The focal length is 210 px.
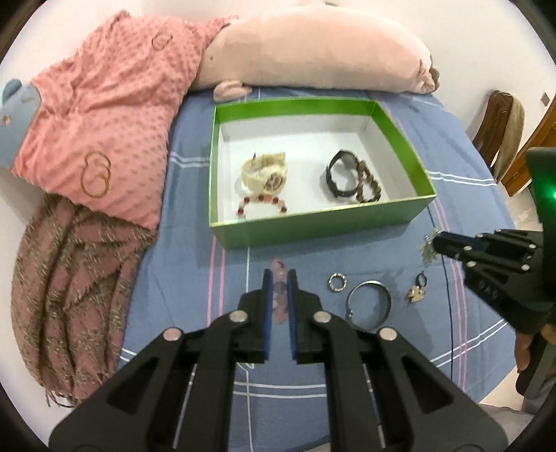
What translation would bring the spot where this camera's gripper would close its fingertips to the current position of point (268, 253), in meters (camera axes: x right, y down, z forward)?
(-0.012, 0.005, 0.131)

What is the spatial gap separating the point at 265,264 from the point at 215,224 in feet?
0.29

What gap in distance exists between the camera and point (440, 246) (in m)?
0.17

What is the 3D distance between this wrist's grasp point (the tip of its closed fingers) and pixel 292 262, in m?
0.13

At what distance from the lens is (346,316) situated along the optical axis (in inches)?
8.90

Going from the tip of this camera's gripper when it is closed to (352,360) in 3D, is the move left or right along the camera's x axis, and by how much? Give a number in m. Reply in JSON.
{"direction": "right", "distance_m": 0.024}

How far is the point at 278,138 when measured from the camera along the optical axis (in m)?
0.35

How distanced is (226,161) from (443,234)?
31.4 centimetres

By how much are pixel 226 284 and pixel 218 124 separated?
0.751ft

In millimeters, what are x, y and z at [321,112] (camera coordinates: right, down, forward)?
(73, -185, 322)

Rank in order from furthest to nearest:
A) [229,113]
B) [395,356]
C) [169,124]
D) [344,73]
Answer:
[344,73]
[169,124]
[229,113]
[395,356]

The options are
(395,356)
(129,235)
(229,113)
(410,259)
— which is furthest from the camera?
(229,113)

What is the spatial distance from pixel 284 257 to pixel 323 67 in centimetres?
39.7

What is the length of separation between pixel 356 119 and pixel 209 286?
0.36 meters

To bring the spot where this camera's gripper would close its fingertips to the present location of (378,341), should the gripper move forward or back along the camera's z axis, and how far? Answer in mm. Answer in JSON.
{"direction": "back", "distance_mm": 68}

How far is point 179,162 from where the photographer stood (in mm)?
322

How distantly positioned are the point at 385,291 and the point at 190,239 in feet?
0.86

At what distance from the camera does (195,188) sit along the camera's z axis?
11.96 inches

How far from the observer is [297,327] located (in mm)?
77

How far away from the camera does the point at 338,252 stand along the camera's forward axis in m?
0.26

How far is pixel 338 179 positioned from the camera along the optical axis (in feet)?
1.02

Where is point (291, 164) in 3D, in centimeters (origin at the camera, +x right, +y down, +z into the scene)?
(2.0, -8.8, 32.3)

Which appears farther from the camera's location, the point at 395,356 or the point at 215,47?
the point at 215,47

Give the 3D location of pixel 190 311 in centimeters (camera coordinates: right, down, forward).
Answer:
(-10.6, 10.7, 22.7)

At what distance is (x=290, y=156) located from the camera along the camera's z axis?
33.0cm

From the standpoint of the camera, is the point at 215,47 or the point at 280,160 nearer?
the point at 280,160

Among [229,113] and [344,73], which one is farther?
[344,73]
